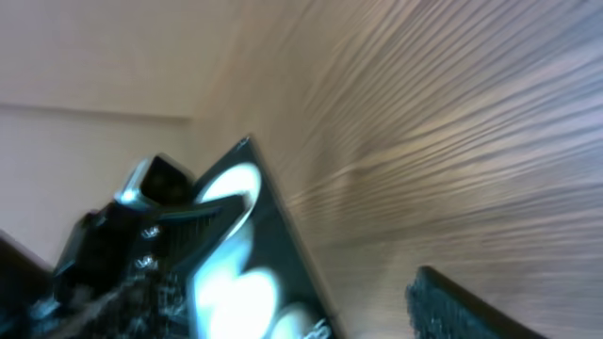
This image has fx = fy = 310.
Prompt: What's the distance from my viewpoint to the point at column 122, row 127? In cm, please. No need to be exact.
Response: It's 91 cm away.

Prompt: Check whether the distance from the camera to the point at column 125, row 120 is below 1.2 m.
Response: yep

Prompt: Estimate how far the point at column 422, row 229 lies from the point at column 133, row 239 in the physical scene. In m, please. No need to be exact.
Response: Best guess: 0.21 m.

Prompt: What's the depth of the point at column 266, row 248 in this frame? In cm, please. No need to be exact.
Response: Its depth is about 15 cm.

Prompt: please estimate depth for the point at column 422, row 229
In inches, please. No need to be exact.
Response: 10 in.

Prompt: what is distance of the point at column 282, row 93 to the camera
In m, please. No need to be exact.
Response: Depth: 0.43 m.

